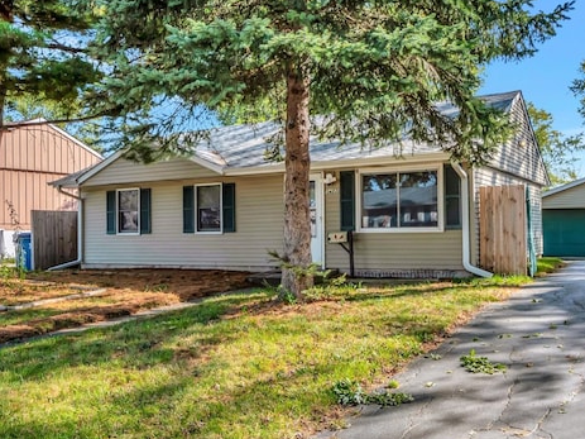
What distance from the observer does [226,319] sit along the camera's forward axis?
624 cm

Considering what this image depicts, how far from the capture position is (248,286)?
978cm

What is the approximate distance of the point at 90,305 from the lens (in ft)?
26.0

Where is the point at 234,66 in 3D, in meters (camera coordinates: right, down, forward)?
(-0.61, -1.63, 5.40)

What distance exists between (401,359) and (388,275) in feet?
19.4

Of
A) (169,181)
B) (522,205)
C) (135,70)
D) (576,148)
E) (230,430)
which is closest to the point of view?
(230,430)

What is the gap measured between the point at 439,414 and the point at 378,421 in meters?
0.41

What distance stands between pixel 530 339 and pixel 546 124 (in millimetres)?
28784

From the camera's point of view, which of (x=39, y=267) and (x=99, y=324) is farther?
(x=39, y=267)

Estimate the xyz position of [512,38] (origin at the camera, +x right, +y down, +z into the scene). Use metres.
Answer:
(2.89, -2.38, 6.43)

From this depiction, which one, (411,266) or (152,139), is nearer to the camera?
(152,139)

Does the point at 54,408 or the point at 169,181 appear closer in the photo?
the point at 54,408

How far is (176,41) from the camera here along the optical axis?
16.3ft

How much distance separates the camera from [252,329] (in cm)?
550

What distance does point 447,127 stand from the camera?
22.9ft

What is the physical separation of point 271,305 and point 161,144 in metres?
2.83

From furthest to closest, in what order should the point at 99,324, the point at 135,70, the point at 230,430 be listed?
1. the point at 99,324
2. the point at 135,70
3. the point at 230,430

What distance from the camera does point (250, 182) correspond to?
11.8m

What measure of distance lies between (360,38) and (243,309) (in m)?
3.77

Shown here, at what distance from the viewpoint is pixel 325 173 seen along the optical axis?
1072 centimetres

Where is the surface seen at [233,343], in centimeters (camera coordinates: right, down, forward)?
(-58, 122, 500)

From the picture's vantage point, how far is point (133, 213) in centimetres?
1392

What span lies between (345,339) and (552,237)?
16.8 meters
